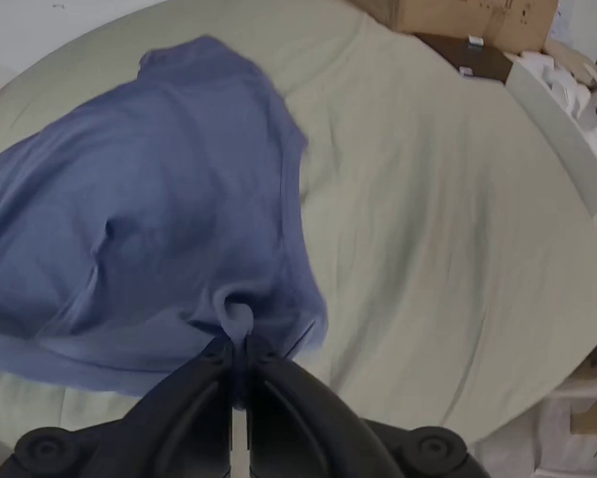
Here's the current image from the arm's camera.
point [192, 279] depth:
20.1 cm
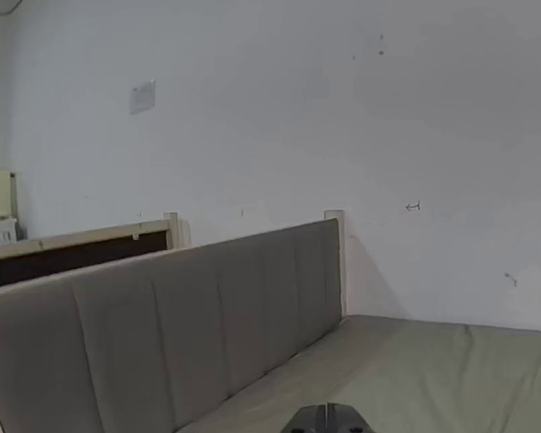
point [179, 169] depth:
183.2 cm
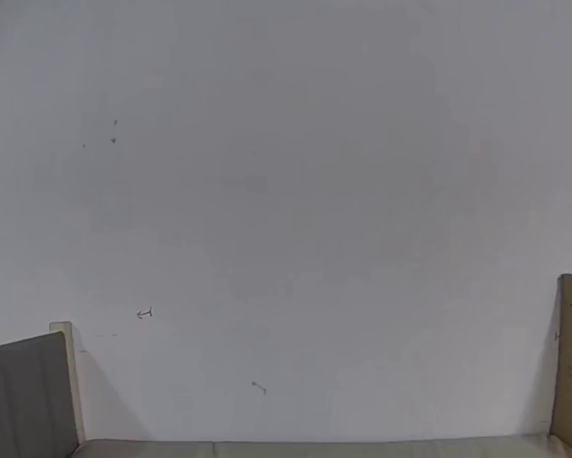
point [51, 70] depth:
129.4 cm
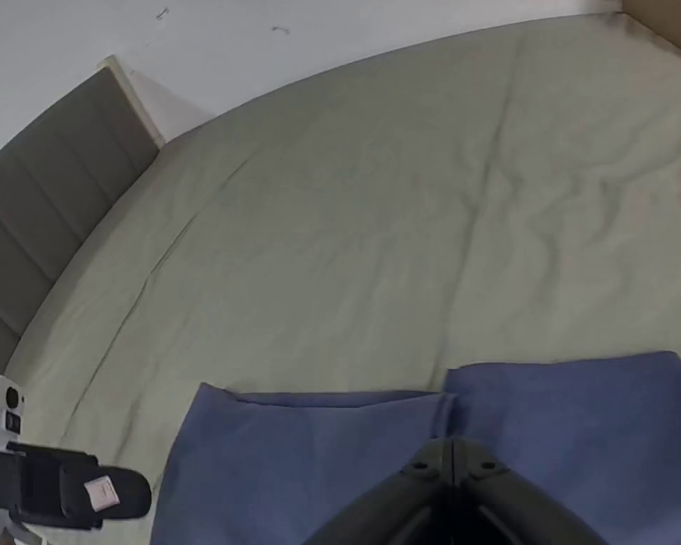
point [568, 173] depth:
36.6 cm
